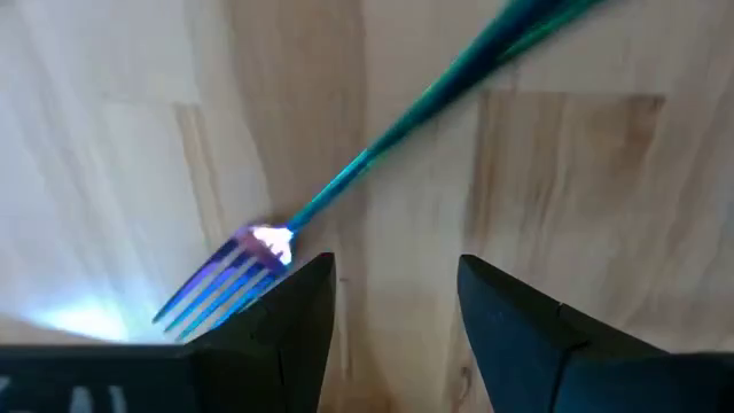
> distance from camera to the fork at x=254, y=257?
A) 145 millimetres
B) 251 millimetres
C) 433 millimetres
A
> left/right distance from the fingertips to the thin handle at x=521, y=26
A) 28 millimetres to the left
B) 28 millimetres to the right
B
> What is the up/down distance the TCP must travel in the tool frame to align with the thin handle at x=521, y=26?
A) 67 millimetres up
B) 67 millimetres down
A
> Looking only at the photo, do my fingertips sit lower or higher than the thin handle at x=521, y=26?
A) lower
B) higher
A
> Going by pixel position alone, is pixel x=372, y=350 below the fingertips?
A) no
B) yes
B
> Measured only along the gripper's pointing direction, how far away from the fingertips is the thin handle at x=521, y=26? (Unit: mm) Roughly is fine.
8 millimetres
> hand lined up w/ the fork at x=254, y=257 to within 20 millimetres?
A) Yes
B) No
B
